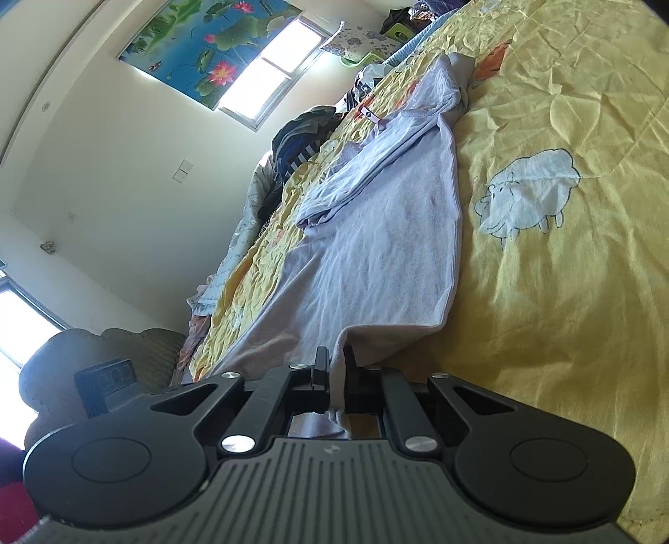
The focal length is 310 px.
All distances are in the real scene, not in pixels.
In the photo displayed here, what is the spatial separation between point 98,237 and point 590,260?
9.274 ft

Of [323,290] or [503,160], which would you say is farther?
[323,290]

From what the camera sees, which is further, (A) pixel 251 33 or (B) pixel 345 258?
(A) pixel 251 33

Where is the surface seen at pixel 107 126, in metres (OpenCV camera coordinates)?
(-1.828, -1.265, 1.839)

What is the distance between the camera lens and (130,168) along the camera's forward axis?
2.00m

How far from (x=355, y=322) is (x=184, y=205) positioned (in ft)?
7.80

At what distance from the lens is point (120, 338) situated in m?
1.71

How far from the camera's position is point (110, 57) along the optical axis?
1.65m

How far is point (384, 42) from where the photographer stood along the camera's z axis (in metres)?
1.84

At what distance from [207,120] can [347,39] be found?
49.52 inches

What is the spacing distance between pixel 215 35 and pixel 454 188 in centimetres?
279.2

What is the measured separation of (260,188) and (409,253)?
132.8 cm

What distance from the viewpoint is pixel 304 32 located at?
2.08 metres

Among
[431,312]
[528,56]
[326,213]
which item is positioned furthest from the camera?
[326,213]

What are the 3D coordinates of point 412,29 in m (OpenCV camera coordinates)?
(0.651, -1.984, 1.805)

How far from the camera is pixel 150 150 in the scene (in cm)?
201.9

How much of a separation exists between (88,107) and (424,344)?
3020mm

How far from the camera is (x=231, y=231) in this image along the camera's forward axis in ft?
7.79

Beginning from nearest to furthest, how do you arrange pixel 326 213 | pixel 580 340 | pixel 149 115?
pixel 580 340, pixel 326 213, pixel 149 115

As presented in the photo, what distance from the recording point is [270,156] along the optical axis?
1484mm

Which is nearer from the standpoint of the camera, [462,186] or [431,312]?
[431,312]

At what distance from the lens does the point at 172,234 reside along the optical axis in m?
2.25

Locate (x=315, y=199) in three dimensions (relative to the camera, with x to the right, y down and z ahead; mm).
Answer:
(-23, -129, 486)
